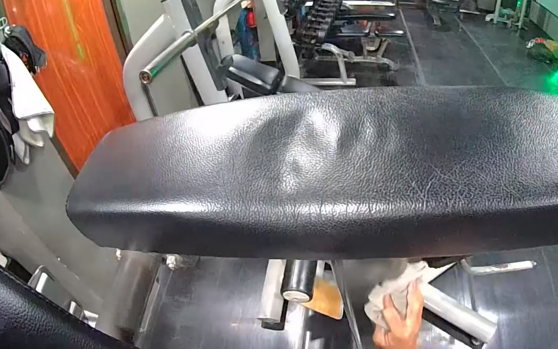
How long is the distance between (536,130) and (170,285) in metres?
1.955

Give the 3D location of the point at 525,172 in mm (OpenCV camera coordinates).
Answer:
(174, -2, 181)

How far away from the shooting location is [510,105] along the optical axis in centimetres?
22.3

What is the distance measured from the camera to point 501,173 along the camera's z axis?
0.188 meters

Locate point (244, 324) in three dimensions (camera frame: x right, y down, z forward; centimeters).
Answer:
(-20.7, 76.4, 153.2)

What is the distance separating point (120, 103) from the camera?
1.529 m

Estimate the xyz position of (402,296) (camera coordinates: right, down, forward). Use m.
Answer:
(0.159, 0.164, 0.383)

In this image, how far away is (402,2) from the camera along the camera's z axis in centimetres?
469.8

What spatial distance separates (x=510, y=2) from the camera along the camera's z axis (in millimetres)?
3764

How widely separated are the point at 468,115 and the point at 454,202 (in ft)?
0.286

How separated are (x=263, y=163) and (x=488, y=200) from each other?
173mm

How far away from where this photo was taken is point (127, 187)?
0.282 metres

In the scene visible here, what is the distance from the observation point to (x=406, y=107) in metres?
0.256

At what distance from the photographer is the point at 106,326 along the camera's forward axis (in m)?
0.271

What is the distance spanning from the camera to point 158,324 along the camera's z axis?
5.194ft
